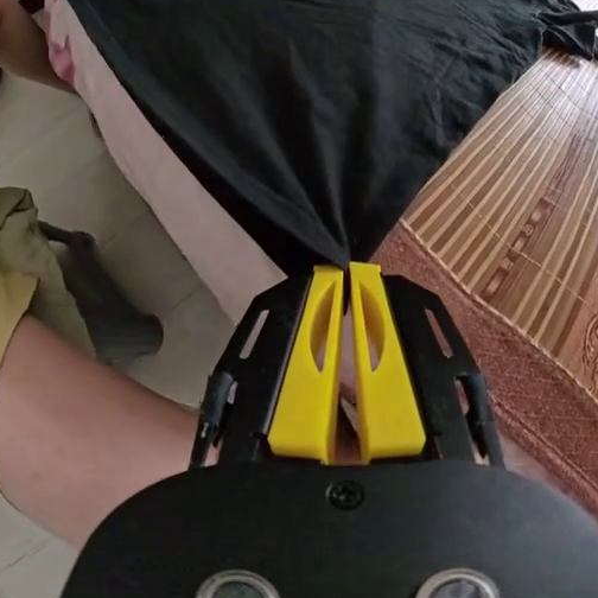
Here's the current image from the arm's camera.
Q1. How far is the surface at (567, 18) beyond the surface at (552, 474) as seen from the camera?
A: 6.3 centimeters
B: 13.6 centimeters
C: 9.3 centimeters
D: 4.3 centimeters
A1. B

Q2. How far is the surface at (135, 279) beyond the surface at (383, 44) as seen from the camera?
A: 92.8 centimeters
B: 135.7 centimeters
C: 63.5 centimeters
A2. C

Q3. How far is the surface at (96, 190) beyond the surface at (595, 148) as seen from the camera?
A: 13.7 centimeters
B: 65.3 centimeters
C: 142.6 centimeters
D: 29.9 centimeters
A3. B

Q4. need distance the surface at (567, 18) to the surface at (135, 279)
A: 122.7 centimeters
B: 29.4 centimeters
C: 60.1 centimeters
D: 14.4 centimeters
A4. A

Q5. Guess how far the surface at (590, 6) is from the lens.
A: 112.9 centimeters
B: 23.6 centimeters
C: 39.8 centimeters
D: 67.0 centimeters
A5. C

